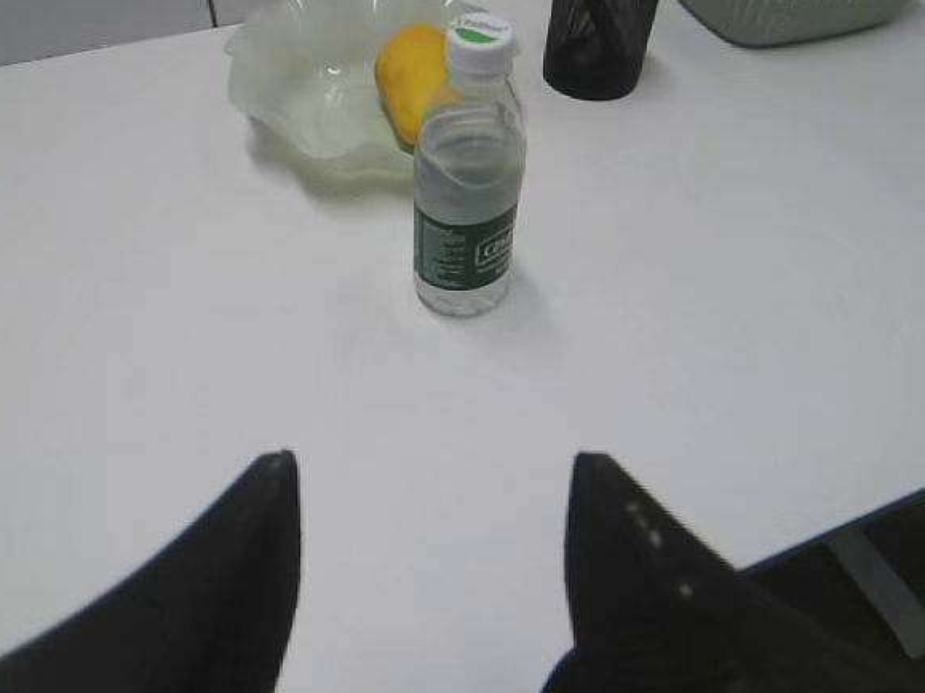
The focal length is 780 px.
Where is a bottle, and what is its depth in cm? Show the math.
Position in the image: (472, 144)
Edges: (416, 157), (522, 171)
Span in the image = √((522 − 416)² + (171 − 157)²) = 107 px
Actual span ≈ 5.4 cm
Depth = focal length × actual span ÷ span in the image = 780 × 5.4 ÷ 107 = 39.4 cm
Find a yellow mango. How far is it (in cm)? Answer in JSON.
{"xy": [411, 59], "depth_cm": 55.5}
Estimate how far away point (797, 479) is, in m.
0.394
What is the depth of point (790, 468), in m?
0.398
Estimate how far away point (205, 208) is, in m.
0.524
